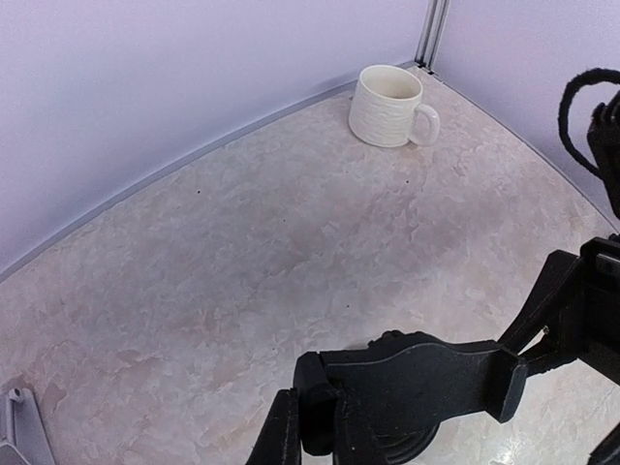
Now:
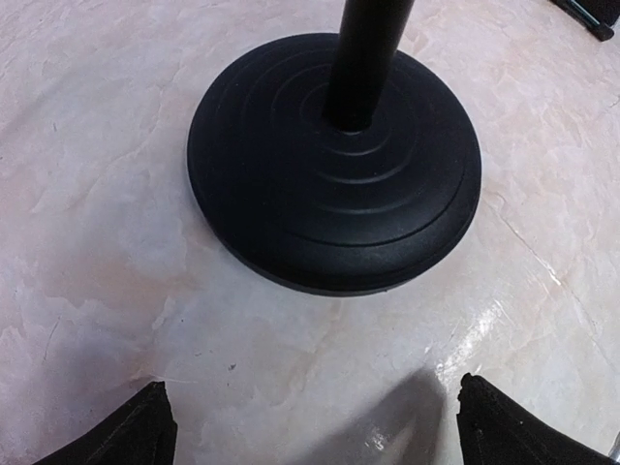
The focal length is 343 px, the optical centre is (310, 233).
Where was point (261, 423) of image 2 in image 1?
out of view
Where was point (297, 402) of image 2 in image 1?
out of view
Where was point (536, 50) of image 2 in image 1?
[570, 377]
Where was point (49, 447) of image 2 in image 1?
out of view
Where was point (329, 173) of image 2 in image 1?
out of view
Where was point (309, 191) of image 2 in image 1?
out of view
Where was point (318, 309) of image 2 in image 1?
out of view
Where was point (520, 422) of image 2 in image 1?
on the gripper
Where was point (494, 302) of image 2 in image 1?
out of view
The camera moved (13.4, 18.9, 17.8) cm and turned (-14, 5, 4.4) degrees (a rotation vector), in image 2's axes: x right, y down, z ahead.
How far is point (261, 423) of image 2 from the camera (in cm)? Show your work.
Same point in image 1: out of view, so can't triangulate
Depth ≈ 9.7 cm
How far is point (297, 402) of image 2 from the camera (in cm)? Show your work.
Same point in image 1: out of view, so can't triangulate
Depth ≈ 10.0 cm
